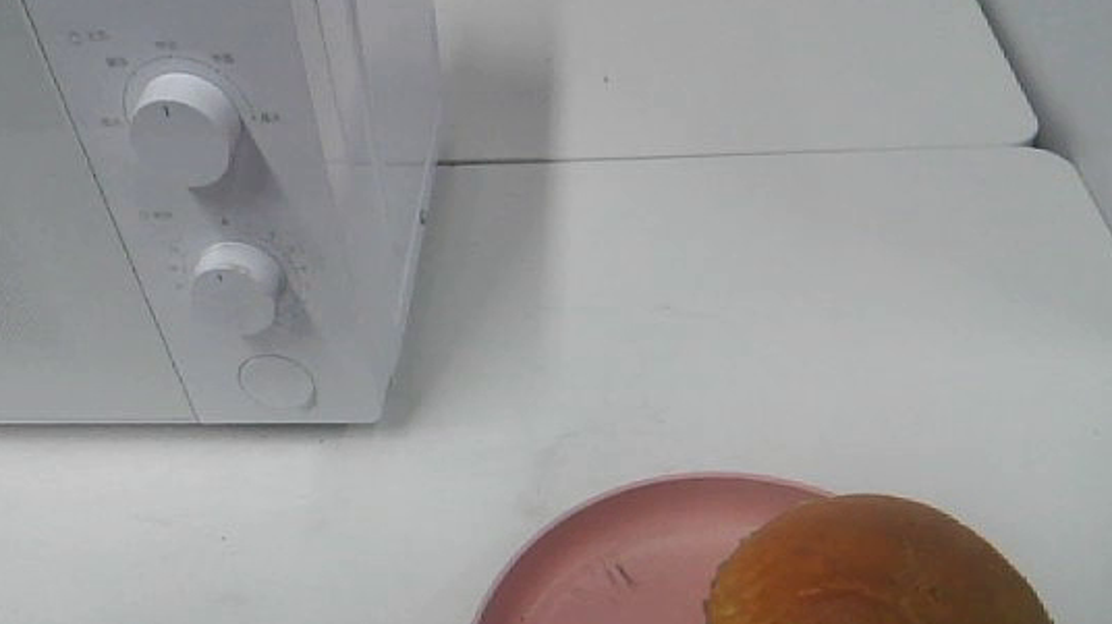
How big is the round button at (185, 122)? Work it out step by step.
Real size ≈ 3.7 cm
Endpoints: (167, 176), (200, 78)
Size in pixels = √((200 - 167)² + (176 - 78)²) = 103 px
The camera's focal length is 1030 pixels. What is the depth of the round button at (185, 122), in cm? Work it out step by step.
Depth = focal length · real size / size in pixels = 1030 · 3.7 / 103 = 37.0 cm
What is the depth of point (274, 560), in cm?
47.9
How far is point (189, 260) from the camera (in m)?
0.438
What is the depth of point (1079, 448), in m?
0.493
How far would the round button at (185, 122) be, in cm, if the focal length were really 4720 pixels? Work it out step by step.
Depth = focal length · real size / size in pixels = 4720 · 3.7 / 103 = 169.6 cm
